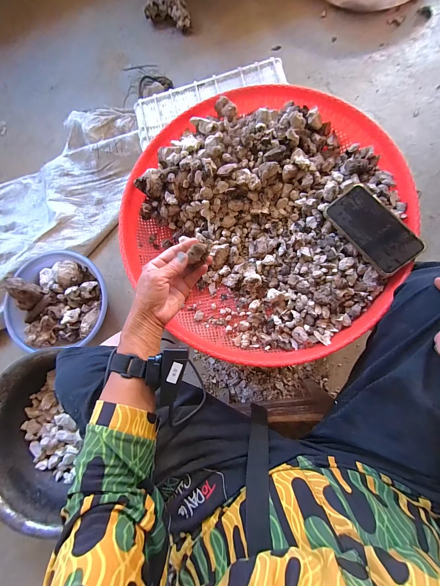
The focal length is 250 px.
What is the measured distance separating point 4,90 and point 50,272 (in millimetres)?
769

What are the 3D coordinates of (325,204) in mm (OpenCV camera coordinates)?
(183, -153, 429)

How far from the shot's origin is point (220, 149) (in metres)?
0.43

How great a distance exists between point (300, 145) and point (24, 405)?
993 millimetres

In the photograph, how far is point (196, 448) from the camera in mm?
378

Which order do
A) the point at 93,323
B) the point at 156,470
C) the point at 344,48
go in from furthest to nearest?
the point at 344,48 > the point at 93,323 > the point at 156,470

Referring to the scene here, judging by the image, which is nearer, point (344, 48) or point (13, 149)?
point (344, 48)

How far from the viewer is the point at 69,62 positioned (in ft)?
2.91

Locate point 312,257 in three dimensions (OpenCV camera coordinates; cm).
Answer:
(16.0, -6.2, 43.0)

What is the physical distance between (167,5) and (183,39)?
0.329 feet

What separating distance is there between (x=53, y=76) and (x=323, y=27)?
0.97m

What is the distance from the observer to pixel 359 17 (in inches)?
33.49

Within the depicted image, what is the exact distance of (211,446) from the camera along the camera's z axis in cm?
38.3

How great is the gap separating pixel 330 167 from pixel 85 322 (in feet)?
2.40

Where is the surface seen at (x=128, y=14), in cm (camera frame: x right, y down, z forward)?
(-33.6, -102.8, 91.3)

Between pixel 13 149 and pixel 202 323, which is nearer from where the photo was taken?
pixel 202 323

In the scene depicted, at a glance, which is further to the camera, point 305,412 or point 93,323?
point 93,323

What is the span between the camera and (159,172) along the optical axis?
460mm

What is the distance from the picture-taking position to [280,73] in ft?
1.75

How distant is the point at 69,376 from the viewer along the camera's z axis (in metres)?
0.38

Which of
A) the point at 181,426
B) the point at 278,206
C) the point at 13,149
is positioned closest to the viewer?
the point at 181,426

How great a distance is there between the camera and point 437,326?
1.010 feet

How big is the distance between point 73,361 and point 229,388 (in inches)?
17.49
